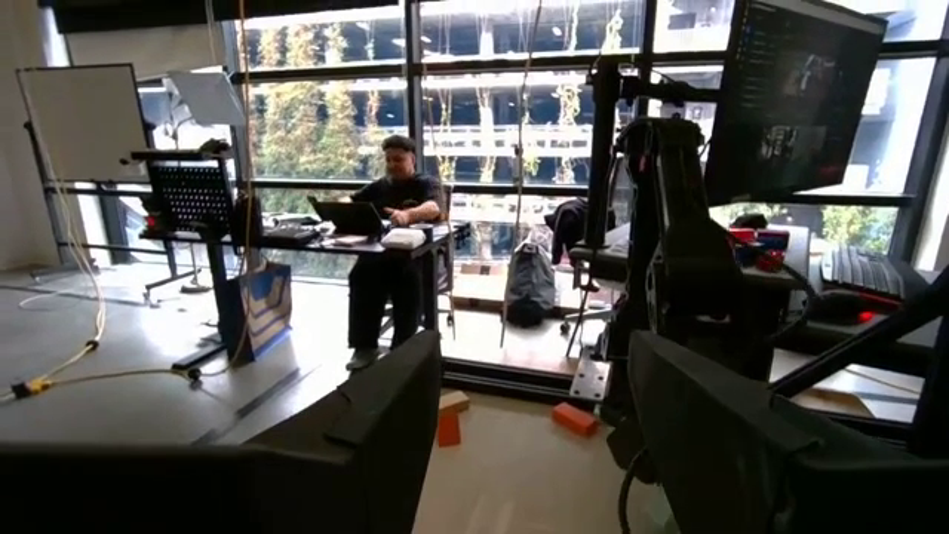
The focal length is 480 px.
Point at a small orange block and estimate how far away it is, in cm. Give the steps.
Location: (571, 417)
Edges: (555, 409), (595, 429)
Size in pixels = sqrt((595 - 555)^2 + (429 - 409)^2) = 45 px
Actual size: about 6.0 cm
Distance = focal length * actual size / size in pixels = 480 * 6.0 / 45 = 64.0 cm
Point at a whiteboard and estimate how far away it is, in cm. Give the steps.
Location: (80, 98)
Edges: (80, 68), (86, 182)
Size in pixels = sqrt((86 - 80)^2 + (182 - 68)^2) = 114 px
Actual size: about 81.6 cm
Distance = focal length * actual size / size in pixels = 480 * 81.6 / 114 = 343.6 cm
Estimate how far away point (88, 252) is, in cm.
435.9
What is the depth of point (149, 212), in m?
2.362
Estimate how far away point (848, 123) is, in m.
1.107
